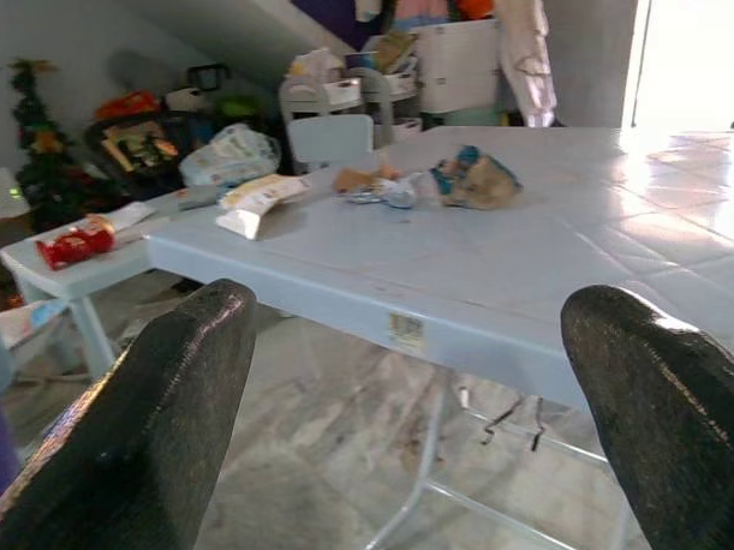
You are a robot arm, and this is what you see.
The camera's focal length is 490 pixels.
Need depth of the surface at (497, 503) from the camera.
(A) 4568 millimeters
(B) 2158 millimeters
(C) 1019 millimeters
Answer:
C
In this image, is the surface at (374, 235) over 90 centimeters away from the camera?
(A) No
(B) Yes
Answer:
A
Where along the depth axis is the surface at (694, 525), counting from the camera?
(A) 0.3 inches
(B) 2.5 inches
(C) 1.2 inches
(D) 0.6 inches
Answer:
B
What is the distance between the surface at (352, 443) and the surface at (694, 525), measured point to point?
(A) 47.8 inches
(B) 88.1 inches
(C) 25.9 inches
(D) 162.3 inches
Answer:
A
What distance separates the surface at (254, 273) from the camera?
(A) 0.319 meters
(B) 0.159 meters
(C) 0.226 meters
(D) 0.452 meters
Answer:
D
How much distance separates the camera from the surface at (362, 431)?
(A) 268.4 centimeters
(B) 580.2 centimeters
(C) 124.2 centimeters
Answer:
C
